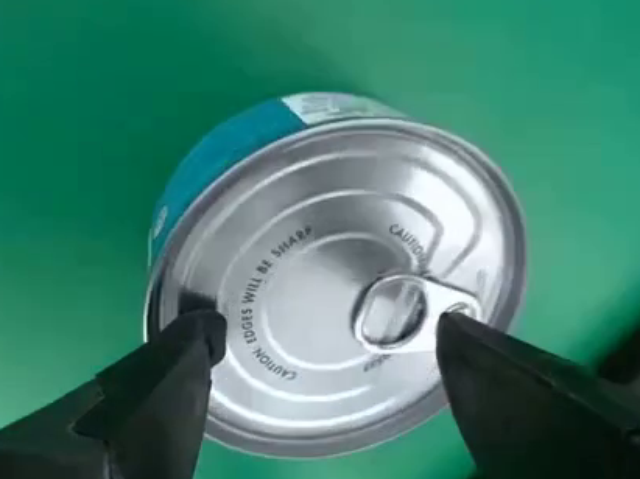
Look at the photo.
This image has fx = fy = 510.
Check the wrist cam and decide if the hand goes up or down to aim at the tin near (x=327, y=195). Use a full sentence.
For pointing at the tin near (x=327, y=195), the required shift in the wrist image is up.

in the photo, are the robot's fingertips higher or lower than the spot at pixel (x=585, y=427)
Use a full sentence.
In the photo, the robot's fingertips appear higher than the spot at pixel (x=585, y=427).

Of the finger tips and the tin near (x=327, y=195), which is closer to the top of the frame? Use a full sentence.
The tin near (x=327, y=195) is nearer the top of the frame than the finger tips.

